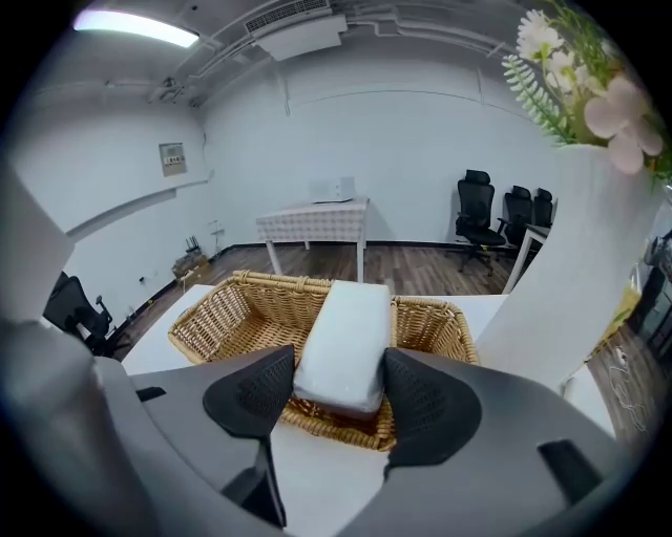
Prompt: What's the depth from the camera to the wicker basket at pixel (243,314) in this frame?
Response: Around 0.241 m.

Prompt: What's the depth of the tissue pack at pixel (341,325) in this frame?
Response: Around 0.102 m.

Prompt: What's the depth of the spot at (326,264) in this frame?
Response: Around 2.009 m.

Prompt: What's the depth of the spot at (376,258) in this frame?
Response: Around 1.966 m.

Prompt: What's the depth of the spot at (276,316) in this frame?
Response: Around 0.237 m.

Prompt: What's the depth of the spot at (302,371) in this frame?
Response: Around 0.084 m.

